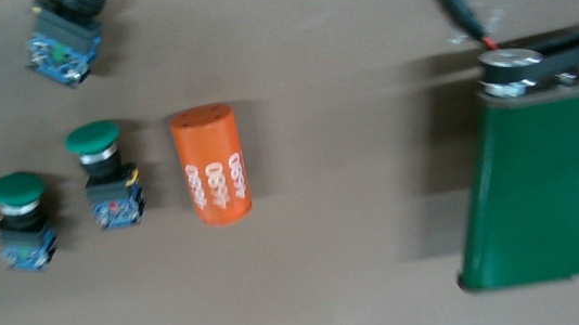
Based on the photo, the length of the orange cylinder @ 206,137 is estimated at 8.8 centimetres.
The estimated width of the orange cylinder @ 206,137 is 4.3 centimetres.
